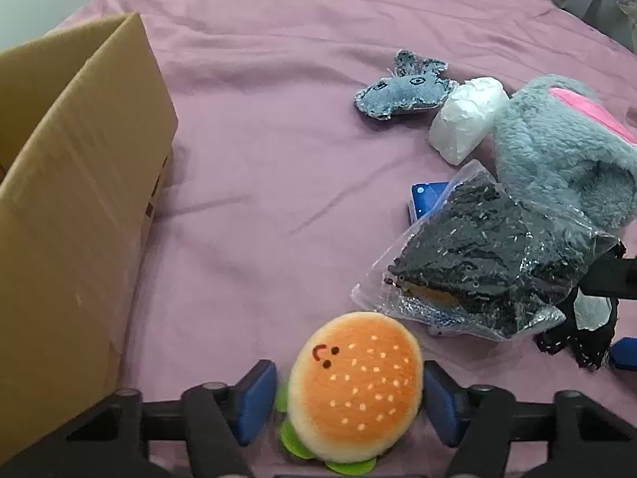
1. Tell me how wide the orange round plush is. Use mm. Reply in plain English.
About 44 millimeters, judging by the image.
